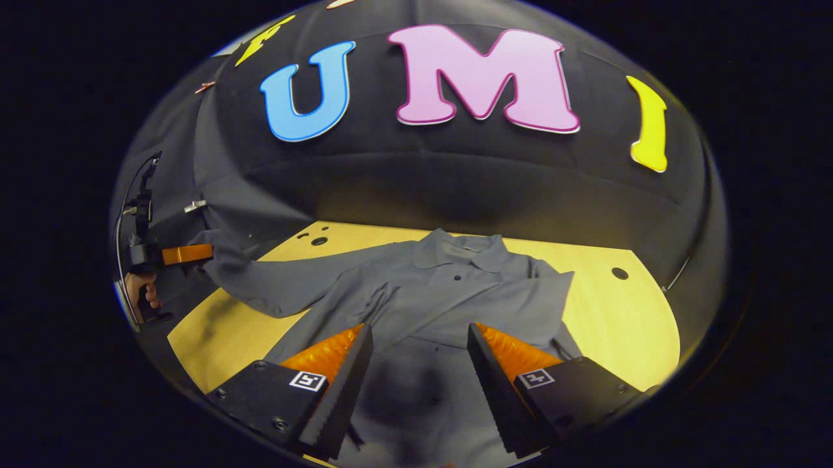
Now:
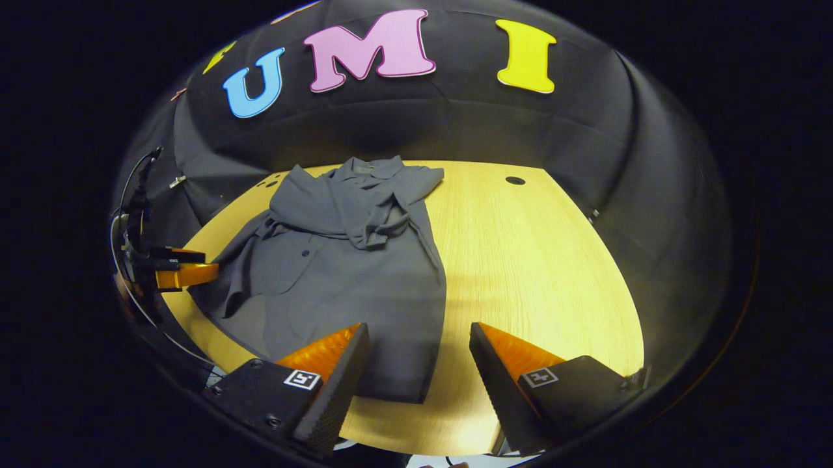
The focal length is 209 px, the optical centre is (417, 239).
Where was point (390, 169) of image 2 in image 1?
[496, 257]
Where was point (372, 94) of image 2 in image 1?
[488, 146]
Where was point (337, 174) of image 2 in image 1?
[419, 251]
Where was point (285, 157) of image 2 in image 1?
[338, 206]
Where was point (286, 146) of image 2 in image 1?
[343, 193]
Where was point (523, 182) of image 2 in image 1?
[627, 275]
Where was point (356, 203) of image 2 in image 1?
hidden
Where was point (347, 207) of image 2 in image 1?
hidden
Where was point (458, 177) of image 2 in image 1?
[576, 273]
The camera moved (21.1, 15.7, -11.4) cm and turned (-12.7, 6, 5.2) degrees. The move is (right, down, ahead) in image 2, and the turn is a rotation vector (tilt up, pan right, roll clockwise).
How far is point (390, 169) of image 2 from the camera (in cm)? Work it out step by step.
Match in image 1: (496, 257)
Lens distortion: too large to triangulate
Depth ~ 58.3 cm
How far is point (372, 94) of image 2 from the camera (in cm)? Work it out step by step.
Match in image 1: (488, 146)
Lens distortion: too large to triangulate
Depth ~ 43.7 cm
